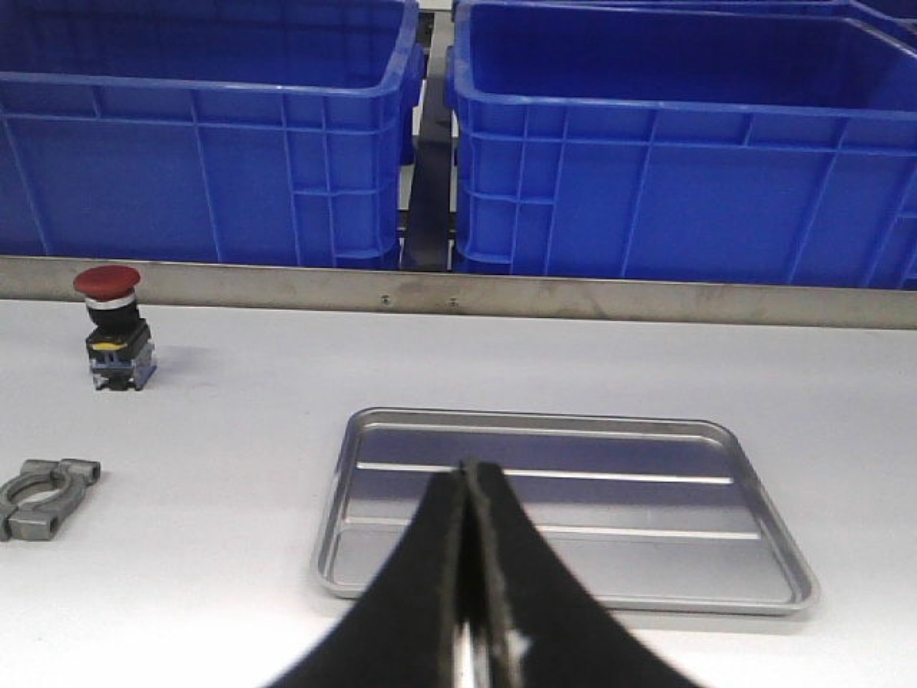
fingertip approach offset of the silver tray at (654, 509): 0.228 m
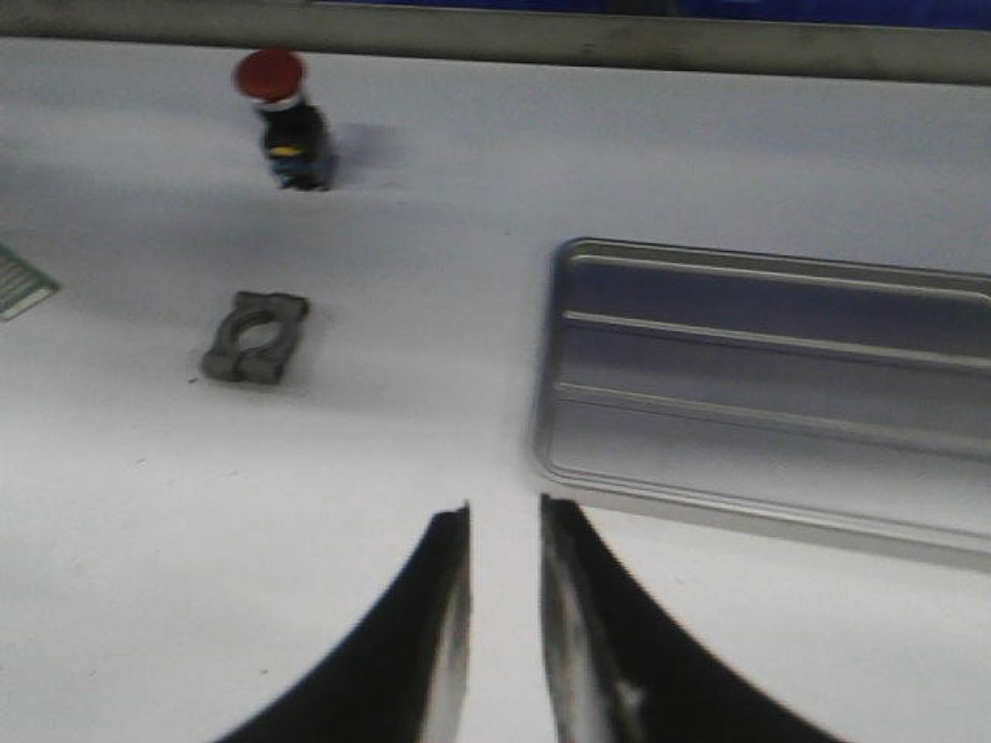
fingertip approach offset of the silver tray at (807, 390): 0.245 m
